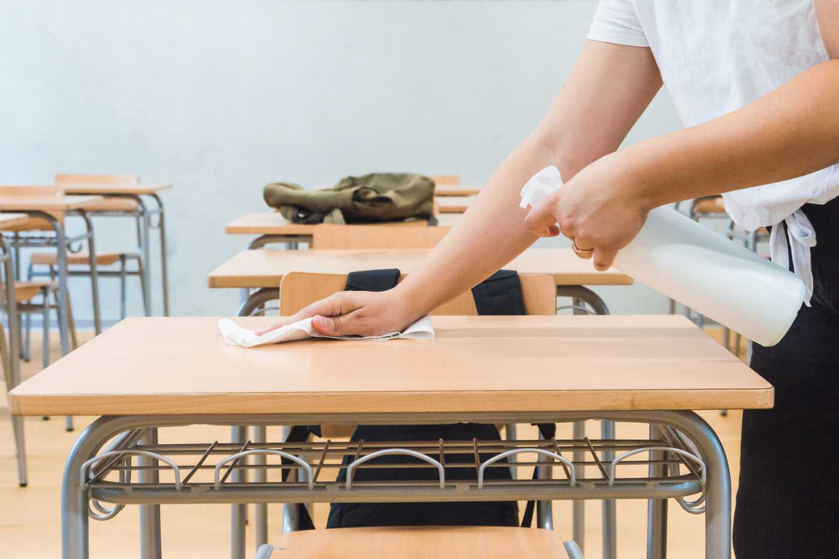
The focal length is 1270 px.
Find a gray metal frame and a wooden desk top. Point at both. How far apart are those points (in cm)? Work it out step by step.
Gray metal frame: pixel (363, 491), depth ≈ 115.4 cm
Wooden desk top: pixel (397, 368), depth ≈ 120.1 cm
Offset across the image ≈ 11.3 cm
Depth offset = 120.1 - 115.4 = 4.7 cm
Straight-line distance = sqrt(offset across the image^2 + depth offset^2) = sqrt(11.3^2 + 4.7^2) = 12.2 cm
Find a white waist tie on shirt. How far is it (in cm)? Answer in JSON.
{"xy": [794, 246], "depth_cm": 118.1}
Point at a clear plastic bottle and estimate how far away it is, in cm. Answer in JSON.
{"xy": [702, 269], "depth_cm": 111.4}
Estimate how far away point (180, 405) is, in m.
1.114
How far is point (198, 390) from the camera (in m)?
1.121
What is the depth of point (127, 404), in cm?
111.7
